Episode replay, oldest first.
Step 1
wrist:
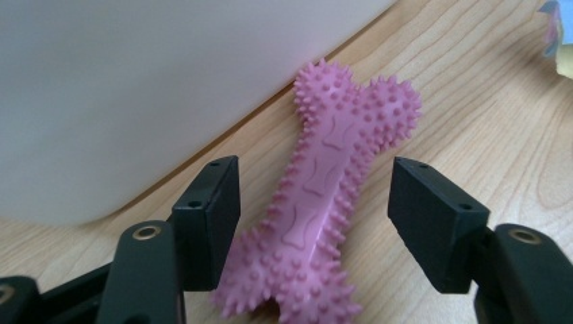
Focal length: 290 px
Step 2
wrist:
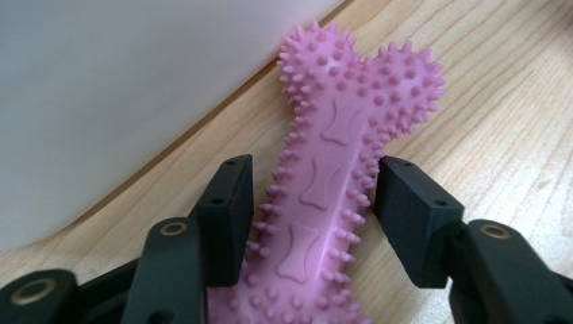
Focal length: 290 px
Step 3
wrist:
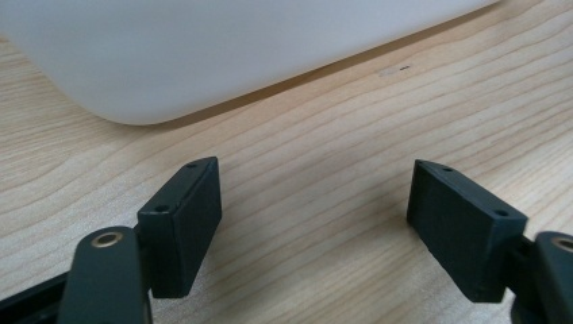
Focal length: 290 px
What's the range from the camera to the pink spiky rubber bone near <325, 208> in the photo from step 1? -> Approx. 107 millimetres
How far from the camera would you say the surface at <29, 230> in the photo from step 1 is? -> Approx. 143 millimetres
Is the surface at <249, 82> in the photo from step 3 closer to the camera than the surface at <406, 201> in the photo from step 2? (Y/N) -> N
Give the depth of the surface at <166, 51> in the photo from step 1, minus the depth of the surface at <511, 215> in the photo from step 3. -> 27 millimetres
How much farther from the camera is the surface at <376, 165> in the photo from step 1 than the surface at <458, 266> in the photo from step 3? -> 71 millimetres
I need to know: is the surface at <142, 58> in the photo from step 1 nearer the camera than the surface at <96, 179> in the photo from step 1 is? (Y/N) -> Y
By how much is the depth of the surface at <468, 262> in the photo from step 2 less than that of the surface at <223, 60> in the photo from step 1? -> 46 millimetres
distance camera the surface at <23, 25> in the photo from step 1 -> Approx. 61 millimetres
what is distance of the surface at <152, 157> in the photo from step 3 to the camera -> Approx. 118 millimetres
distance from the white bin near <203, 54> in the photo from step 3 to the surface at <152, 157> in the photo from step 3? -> Approx. 47 millimetres
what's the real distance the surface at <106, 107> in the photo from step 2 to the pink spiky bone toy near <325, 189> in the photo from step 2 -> Approx. 65 millimetres
